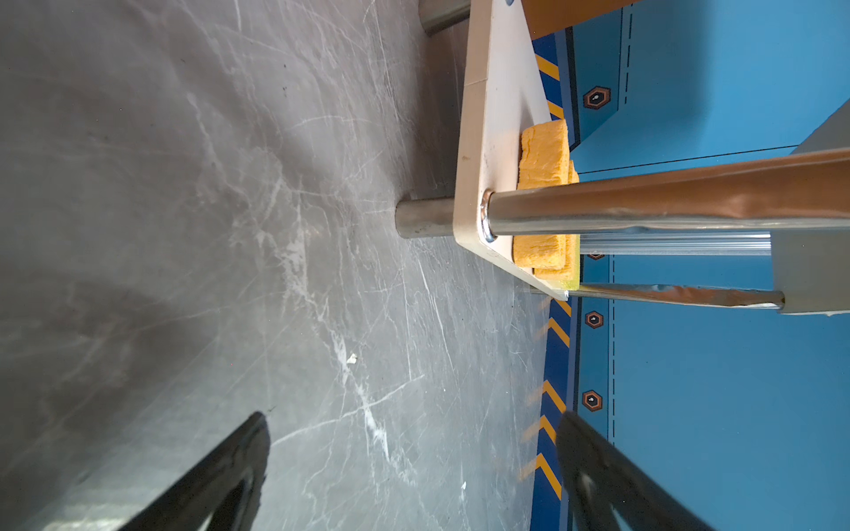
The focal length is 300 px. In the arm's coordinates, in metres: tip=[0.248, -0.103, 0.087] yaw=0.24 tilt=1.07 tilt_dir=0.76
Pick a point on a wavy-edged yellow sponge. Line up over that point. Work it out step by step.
Wavy-edged yellow sponge: at (547, 253)
Spot straight below the gripper: (267, 380)
Error right in the image ≈ 0.155 m
Error up in the image ≈ 0.054 m
Image right, in the arm's axes = (cos(yaw), sin(yaw)) = (cos(0.24), sin(0.24)) = (0.971, 0.238)
Image up, in the arm's axes = (-sin(yaw), cos(yaw)) = (-0.238, 0.971)
Move = error right · image right + error up · image up = 0.155 · (0.971, 0.238) + 0.054 · (-0.238, 0.971) = (0.138, 0.089) m
Goal = tip + move = (0.248, -0.103) + (0.138, 0.089) = (0.386, -0.014) m
Length of the move = √(0.138² + 0.089²) = 0.164 m
Already lined up (within 0.02 m)? 0.164 ≥ 0.02, so no
